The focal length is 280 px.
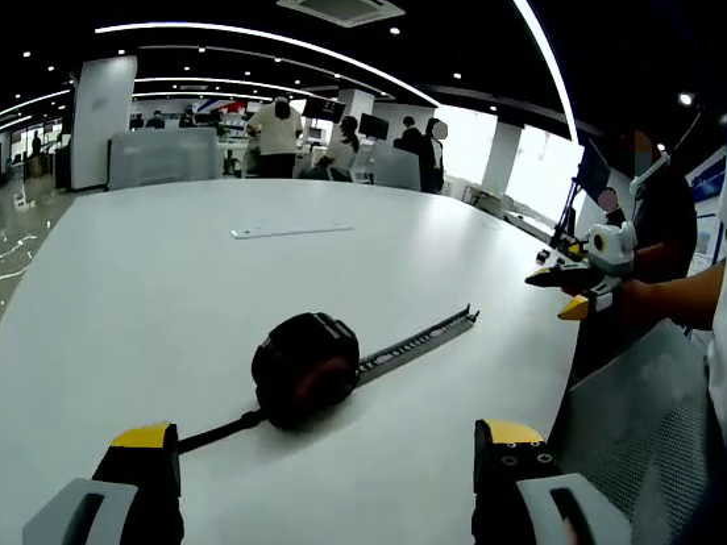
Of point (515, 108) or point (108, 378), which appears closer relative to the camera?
point (108, 378)

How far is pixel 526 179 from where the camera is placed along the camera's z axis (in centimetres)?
505.7

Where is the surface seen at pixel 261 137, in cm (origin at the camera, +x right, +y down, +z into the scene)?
(-111.5, -154.4, 273.3)

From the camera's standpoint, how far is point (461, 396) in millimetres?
272

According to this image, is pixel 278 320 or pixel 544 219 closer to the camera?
pixel 278 320

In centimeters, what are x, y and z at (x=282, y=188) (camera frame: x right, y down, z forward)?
(-29.1, -30.9, 95.9)

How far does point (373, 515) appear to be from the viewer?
0.470 ft

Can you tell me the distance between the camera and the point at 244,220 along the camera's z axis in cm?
59.0

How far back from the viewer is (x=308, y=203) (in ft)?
2.72

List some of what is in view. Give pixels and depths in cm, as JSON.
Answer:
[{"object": "case", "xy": [306, 366], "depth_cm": 17.8}]

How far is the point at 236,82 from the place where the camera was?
207.81 inches

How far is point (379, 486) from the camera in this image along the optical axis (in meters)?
0.17

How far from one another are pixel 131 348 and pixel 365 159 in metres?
3.91

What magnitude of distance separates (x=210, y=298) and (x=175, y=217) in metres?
0.35

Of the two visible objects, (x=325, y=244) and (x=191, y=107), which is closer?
(x=325, y=244)

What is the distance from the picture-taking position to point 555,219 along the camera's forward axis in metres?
4.62

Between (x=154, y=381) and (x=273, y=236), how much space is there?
1.291ft

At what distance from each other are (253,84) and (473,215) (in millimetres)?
7015
